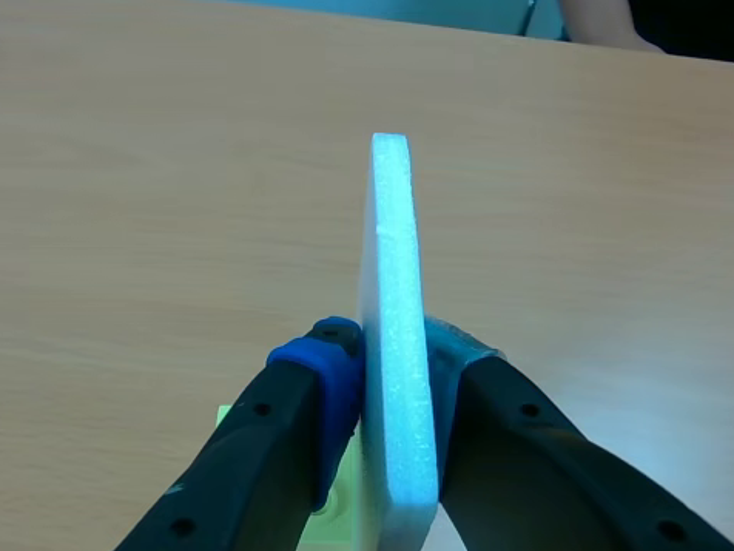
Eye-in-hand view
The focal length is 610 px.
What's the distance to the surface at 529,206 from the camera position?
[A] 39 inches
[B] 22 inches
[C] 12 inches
[C]
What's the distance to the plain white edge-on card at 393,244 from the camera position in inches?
4 inches
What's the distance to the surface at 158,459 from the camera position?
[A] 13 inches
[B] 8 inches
[B]
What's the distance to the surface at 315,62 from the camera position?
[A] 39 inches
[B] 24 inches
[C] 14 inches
[C]
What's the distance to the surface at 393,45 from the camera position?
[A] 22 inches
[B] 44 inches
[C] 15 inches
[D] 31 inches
[C]
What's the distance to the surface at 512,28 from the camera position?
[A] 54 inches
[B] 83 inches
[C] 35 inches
[C]
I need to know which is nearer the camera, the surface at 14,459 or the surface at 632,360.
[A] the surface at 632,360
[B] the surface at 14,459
[B]
